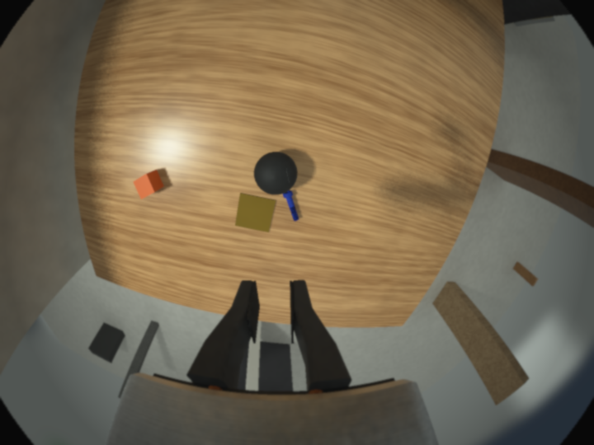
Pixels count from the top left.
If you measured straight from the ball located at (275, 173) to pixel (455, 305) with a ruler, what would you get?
about 2.083 metres

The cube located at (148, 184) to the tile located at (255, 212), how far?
about 0.183 metres

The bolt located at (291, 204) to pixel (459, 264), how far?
about 2.062 metres

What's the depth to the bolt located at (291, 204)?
about 0.332 metres

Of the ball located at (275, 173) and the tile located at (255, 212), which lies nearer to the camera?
the ball

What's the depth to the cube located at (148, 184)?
about 0.277 metres

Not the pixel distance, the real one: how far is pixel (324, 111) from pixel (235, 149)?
about 0.145 metres

